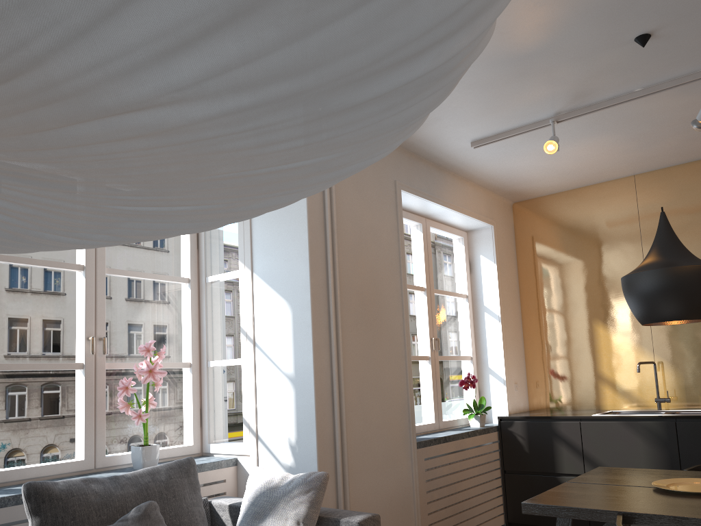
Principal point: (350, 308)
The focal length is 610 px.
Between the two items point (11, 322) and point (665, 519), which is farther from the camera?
point (11, 322)

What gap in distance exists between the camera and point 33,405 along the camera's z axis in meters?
46.5

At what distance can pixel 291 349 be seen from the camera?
333 centimetres

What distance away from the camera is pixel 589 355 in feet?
16.7

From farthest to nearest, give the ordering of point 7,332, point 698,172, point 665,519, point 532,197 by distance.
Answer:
point 7,332, point 532,197, point 698,172, point 665,519

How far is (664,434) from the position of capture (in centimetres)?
408

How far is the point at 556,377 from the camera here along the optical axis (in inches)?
207

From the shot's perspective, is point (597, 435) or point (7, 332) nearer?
point (597, 435)

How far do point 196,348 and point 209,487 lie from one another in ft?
2.87

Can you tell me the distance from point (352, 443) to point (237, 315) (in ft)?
178

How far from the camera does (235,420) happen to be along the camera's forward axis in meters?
54.8

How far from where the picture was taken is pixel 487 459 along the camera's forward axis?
4.63m

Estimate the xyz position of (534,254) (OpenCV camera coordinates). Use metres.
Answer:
(1.66, -0.49, 5.45)

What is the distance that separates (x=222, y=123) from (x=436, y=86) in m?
0.25

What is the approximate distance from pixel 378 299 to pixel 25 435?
49.8 m

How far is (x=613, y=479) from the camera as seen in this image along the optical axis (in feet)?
9.80

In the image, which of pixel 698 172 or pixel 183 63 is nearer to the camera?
pixel 183 63

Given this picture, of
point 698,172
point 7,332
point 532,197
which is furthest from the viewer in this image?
point 7,332

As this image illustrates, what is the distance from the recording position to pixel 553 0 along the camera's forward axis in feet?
8.47

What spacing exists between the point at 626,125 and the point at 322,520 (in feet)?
10.3

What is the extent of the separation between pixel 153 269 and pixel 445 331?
25719 millimetres

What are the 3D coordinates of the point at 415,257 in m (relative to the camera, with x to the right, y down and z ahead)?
(2.95, -2.29, 27.34)

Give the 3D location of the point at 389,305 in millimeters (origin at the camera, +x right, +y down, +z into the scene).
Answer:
(245, -22, 3842)
